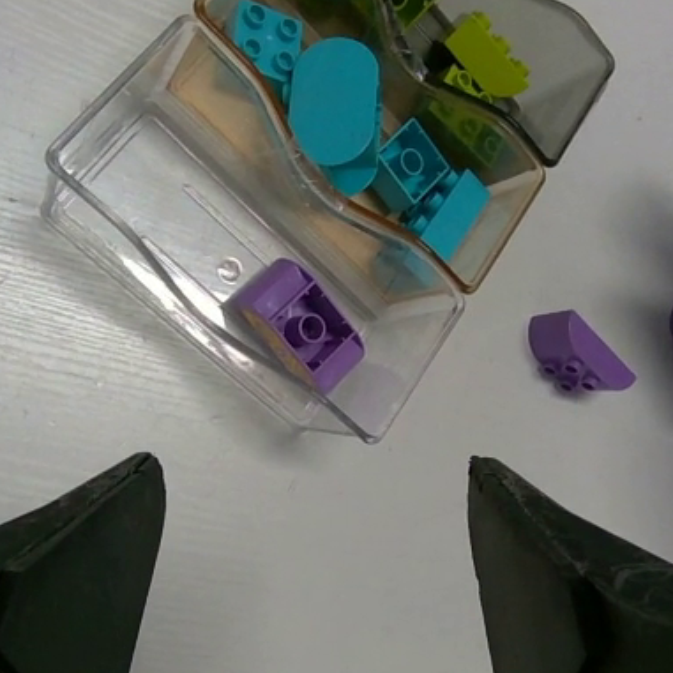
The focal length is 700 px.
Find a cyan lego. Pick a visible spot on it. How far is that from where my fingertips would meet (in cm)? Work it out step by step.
Where the fingertips would meet: pixel (313, 471), depth ≈ 14.9 cm
Cyan lego: pixel (412, 165), depth ≈ 34.8 cm
Ahead = object depth - fingertip depth = 34.8 - 14.9 = 19.9 cm
Right of the fingertips ≈ 4.3 cm
Down from the fingertips ≈ -13.1 cm
Total distance = √(ahead² + right² + down²) = √(19.9² + 4.3² + (-13.1)²) = 24.2 cm
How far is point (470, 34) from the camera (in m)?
0.349
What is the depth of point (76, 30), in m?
0.292
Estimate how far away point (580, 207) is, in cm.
43.1
